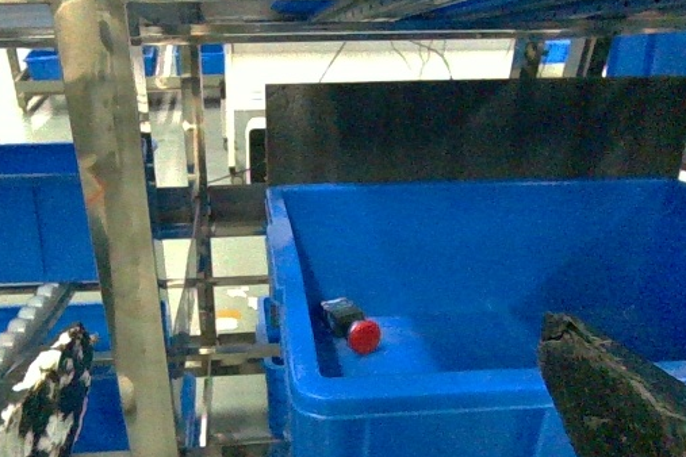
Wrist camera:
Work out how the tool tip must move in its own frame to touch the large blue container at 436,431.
You'd move 3.2 in to the right, 7.0 in down and 4.5 in forward.

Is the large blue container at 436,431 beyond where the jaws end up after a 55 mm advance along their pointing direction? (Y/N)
Y

